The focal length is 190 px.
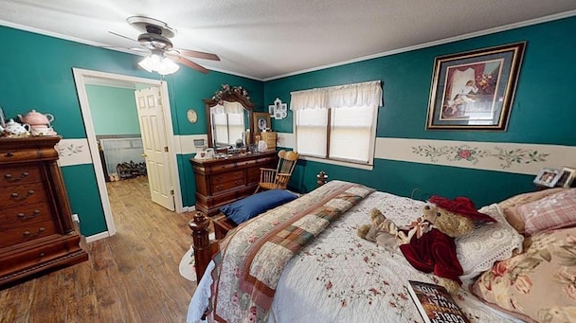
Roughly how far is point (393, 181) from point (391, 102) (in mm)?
1082

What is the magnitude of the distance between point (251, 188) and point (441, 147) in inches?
114

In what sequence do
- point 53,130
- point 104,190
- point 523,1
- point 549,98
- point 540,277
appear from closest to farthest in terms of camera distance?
point 540,277, point 523,1, point 549,98, point 53,130, point 104,190

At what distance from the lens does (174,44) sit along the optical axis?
2251 millimetres

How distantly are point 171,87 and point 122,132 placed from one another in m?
3.39

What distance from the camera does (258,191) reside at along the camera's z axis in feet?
11.4

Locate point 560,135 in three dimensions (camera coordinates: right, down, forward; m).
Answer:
(2.48, -0.23, 1.70)

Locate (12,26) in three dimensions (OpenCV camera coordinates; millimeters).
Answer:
(-2474, -1222, 1821)

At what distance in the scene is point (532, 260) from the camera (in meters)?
0.75

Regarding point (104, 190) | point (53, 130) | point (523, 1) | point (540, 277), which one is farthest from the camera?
point (104, 190)

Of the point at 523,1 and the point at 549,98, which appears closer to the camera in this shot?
the point at 523,1

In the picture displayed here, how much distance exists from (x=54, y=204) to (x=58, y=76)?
4.28 feet

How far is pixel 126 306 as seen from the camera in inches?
60.5

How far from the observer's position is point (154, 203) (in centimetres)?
349

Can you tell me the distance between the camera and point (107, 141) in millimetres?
4845

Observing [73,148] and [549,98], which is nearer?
[549,98]

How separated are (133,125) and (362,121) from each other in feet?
18.5

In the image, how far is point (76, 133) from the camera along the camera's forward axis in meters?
2.22

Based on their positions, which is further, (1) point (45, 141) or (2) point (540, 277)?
(1) point (45, 141)

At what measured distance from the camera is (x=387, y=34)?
6.60ft

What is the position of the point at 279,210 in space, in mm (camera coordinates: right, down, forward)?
(-57, 386, 1521)

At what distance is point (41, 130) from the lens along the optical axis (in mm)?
1932

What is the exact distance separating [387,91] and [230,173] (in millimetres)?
2650
